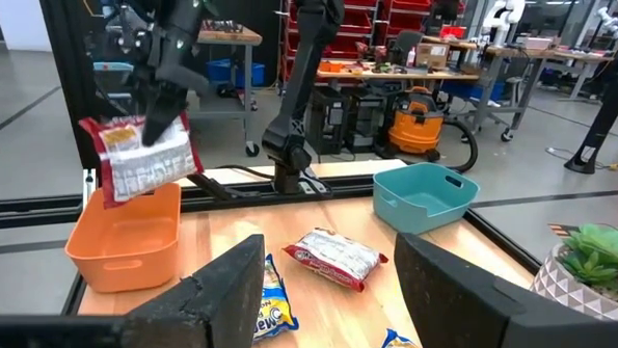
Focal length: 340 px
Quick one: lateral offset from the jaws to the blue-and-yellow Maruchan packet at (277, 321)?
left: 3.5 cm
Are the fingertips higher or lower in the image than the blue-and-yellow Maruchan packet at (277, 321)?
higher
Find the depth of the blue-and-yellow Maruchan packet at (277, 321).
42.8 cm
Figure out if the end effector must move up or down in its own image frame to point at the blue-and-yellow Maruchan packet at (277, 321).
down
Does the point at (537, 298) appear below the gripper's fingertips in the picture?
yes
